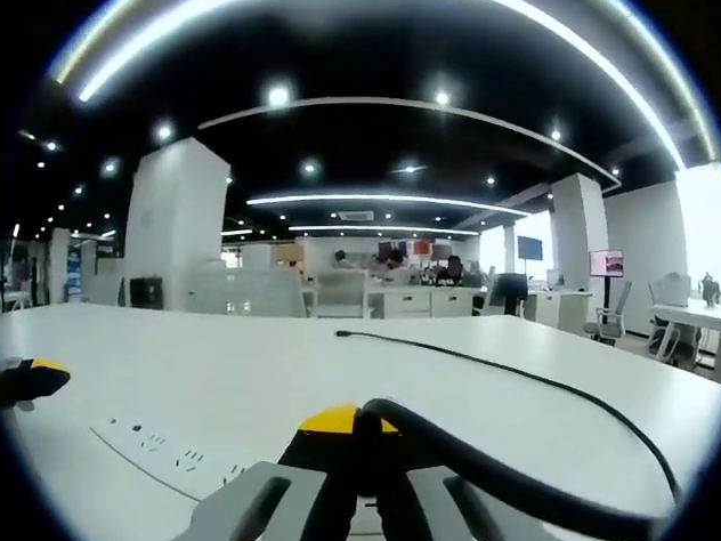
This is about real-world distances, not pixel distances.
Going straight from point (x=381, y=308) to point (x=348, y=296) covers 0.31 metres.
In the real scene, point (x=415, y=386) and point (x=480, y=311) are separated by 2.03 metres, point to point.
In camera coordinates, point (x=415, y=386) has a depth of 0.26 metres.
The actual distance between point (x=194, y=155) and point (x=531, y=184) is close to 5.46 metres.
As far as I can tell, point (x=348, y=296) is 1.98 metres from the camera.
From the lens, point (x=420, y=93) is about 2.06 metres away.
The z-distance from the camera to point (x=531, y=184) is 3.63 metres.
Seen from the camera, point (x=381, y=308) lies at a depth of 2.06 metres.
